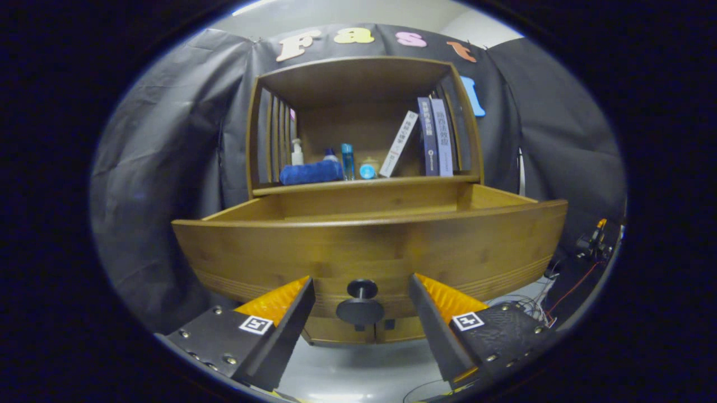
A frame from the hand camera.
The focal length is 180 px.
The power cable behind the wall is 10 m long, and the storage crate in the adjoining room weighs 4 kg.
Q: Of the rolled blue cloth near 311,172 and the wooden cabinet near 364,140, which has the smaller depth?
A: the rolled blue cloth
Q: farther from camera: the drawer near 369,246 or the surface at 345,88?
A: the surface at 345,88
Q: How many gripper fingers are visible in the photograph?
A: There are two gripper fingers visible.
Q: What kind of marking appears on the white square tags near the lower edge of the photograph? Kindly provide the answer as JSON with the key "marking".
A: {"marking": "black-and-white fiducial marker pattern"}
Q: Which sits further from the lens, the surface at 283,115 or the surface at 354,282?
A: the surface at 283,115
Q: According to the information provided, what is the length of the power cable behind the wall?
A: The power cable behind the wall is 10 m long.
Q: Let me know the depth of the spot near 361,305.
A: 12.8 cm
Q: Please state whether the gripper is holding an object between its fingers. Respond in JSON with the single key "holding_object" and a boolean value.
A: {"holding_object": false}
